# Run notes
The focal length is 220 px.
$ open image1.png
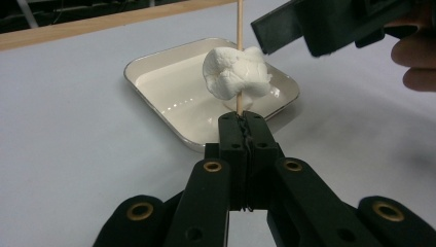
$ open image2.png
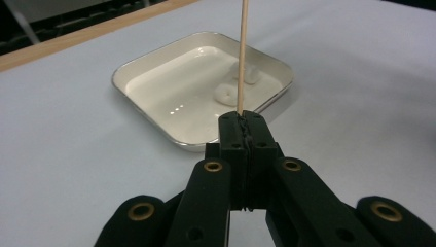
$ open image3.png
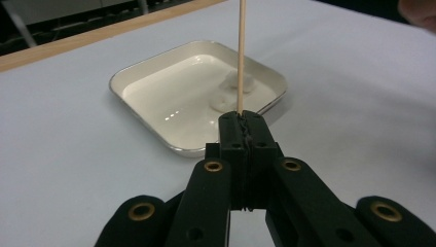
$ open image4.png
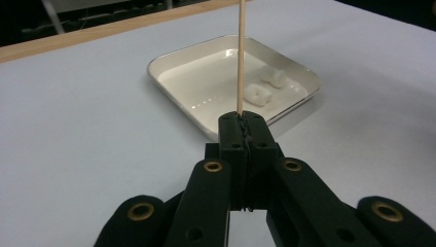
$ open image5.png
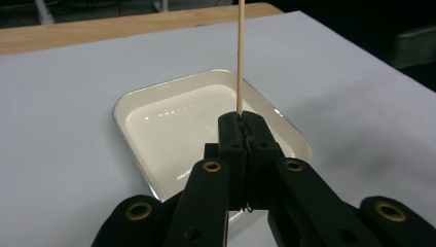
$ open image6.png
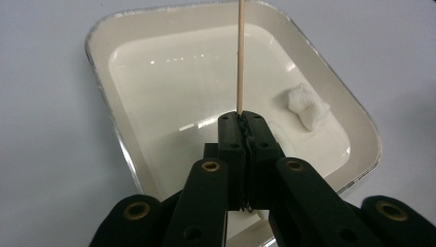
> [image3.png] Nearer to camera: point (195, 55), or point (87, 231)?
point (87, 231)
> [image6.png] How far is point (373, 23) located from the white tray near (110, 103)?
289 millimetres
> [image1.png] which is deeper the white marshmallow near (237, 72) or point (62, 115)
point (62, 115)
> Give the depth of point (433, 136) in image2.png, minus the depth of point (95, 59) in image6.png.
74 millimetres
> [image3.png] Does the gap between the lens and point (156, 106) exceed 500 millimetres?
no
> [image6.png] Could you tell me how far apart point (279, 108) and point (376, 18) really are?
207 millimetres
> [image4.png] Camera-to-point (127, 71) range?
270 millimetres
